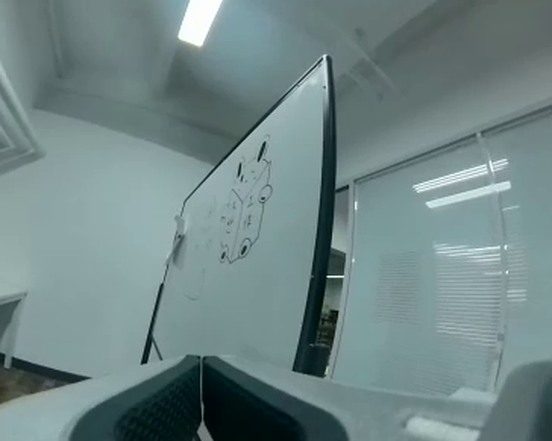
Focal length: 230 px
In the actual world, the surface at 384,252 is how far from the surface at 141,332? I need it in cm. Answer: 221
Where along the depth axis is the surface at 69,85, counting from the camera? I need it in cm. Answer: 178
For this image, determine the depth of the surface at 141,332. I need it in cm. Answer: 170
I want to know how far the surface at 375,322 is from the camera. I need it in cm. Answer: 165
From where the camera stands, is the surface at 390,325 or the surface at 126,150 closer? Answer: surface at 390,325
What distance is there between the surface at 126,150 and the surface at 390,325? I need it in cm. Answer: 279
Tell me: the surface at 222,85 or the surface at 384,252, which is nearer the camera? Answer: surface at 384,252
